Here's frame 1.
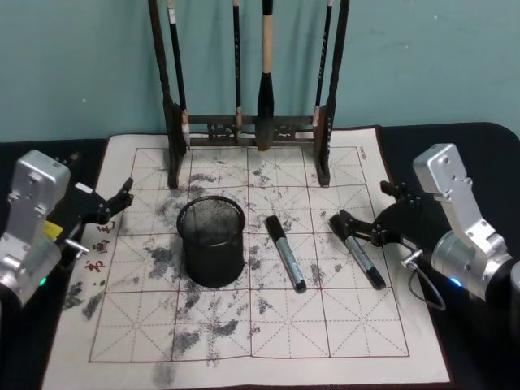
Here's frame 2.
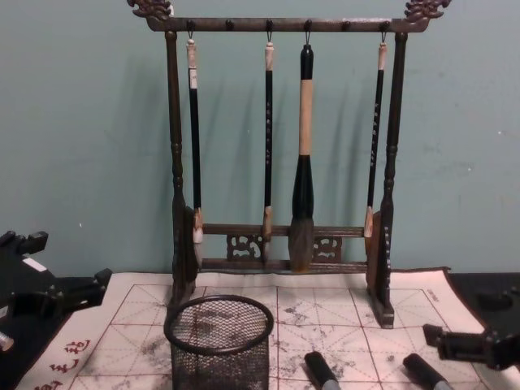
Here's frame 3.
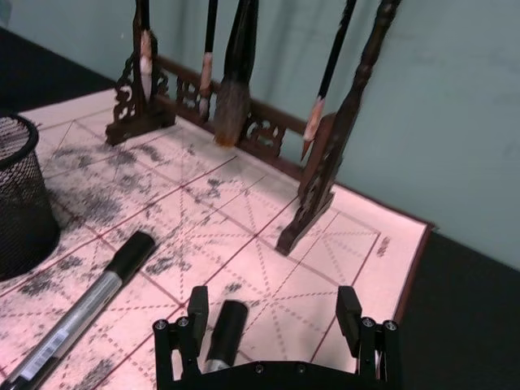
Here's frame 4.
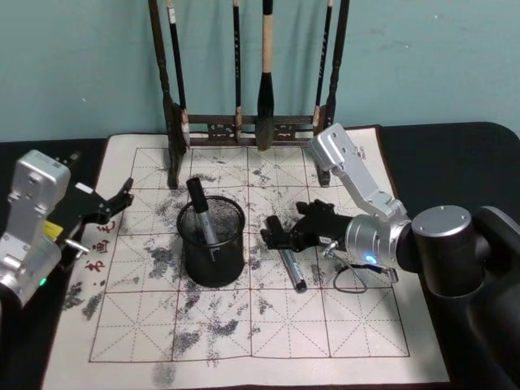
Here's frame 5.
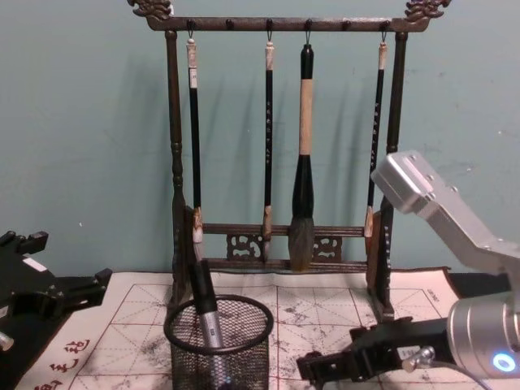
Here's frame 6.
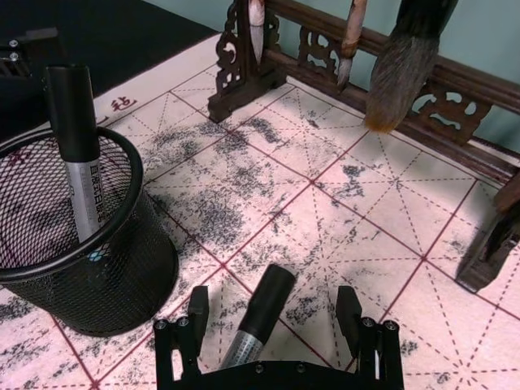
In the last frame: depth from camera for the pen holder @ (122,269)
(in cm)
15.6 cm.
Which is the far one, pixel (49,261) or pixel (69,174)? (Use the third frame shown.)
Pixel (69,174).
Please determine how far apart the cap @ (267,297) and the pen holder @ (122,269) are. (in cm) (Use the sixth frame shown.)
8.3 cm.
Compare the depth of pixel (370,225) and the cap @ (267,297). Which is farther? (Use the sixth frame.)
Pixel (370,225).
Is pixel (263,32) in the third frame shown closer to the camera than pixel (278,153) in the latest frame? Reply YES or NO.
NO.
